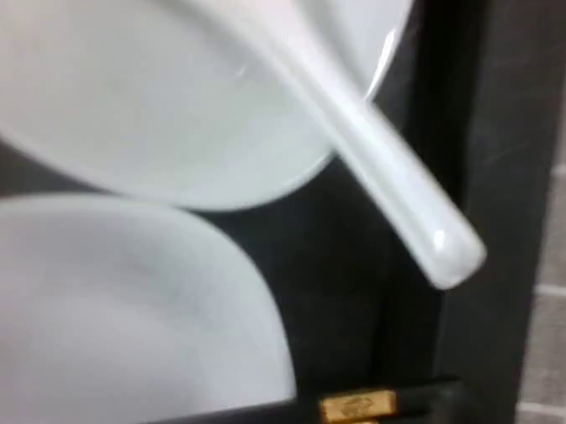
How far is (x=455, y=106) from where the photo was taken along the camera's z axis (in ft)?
0.685

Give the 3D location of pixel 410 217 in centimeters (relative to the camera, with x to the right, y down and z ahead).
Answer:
(3.2, 0.1, 19.1)

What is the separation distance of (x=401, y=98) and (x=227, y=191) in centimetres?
5.9

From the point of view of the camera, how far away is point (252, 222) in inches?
8.66

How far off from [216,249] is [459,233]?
67 millimetres

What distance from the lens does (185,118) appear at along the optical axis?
0.215 m

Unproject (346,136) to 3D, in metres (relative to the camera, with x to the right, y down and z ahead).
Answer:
(0.016, -0.020, 0.197)

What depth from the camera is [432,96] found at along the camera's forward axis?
21.9 centimetres

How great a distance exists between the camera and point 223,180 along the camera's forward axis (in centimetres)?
20.7

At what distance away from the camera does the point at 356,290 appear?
0.733 feet

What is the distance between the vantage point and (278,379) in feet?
0.704

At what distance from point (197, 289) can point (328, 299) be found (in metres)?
0.039

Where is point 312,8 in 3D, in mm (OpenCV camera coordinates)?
(8, -55, 208)

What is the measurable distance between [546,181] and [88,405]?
142 millimetres

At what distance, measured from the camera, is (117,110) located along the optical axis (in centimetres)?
21.6

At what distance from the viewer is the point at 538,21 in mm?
205

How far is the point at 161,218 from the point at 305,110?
4.9cm
